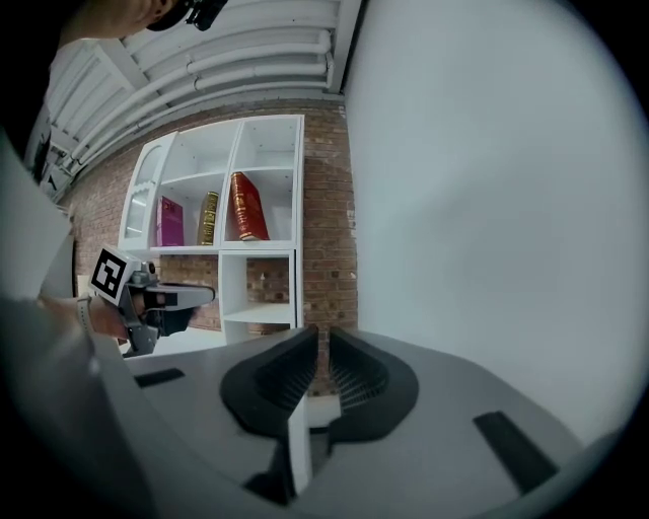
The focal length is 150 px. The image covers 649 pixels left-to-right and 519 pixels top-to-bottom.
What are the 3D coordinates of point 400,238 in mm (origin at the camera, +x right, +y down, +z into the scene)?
(238, -49, 455)

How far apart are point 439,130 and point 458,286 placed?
34.8 centimetres

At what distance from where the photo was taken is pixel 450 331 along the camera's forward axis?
0.816ft

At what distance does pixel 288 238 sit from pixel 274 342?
0.72 meters

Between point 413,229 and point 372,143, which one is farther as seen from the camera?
point 372,143

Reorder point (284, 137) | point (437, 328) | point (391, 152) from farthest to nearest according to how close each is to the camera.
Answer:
point (284, 137) → point (391, 152) → point (437, 328)

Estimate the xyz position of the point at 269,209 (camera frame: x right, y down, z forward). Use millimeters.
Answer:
(-295, -237, 766)

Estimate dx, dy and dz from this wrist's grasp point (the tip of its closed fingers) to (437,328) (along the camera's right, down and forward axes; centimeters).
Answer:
(26.8, 12.1, 18.0)

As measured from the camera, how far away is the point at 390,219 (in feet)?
1.66

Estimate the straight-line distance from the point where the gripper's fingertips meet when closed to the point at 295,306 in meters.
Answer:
0.44

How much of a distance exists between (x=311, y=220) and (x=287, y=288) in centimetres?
40.5

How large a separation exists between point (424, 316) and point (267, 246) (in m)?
0.53

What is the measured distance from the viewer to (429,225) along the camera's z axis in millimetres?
327

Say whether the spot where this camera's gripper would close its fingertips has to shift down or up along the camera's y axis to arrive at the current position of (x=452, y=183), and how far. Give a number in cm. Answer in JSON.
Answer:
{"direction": "up", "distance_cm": 19.8}

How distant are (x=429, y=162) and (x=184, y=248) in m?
0.86

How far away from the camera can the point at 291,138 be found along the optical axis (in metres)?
0.70

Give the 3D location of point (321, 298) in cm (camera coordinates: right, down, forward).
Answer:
(-1.6, 24.9, 83.4)

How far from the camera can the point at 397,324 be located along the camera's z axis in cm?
46.0

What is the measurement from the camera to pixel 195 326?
0.72m

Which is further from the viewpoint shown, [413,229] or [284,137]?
[284,137]

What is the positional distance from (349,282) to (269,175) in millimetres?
674

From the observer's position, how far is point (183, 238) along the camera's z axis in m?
0.63

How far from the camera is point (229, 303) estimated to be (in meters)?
0.53

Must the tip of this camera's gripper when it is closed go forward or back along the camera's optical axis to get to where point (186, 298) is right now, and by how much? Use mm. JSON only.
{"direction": "forward", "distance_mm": 66}

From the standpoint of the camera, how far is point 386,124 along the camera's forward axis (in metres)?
0.45

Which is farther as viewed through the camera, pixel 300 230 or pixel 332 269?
pixel 332 269

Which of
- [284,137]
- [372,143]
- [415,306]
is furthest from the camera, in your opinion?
[284,137]
